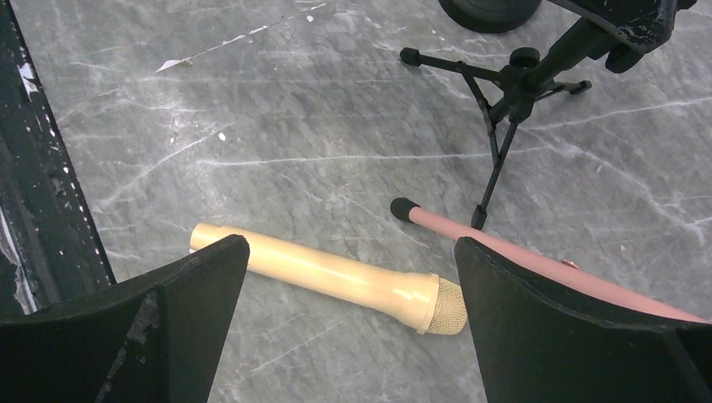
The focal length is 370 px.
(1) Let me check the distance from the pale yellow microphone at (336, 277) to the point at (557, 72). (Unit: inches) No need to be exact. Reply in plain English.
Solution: Roughly 8 in in a straight line.
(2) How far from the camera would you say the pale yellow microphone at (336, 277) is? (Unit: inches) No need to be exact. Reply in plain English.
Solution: Estimated at 12 in.
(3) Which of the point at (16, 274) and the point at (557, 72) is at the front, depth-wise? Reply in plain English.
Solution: The point at (557, 72) is nearer the lens.
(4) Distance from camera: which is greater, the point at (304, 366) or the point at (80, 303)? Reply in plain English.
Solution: That's the point at (304, 366).
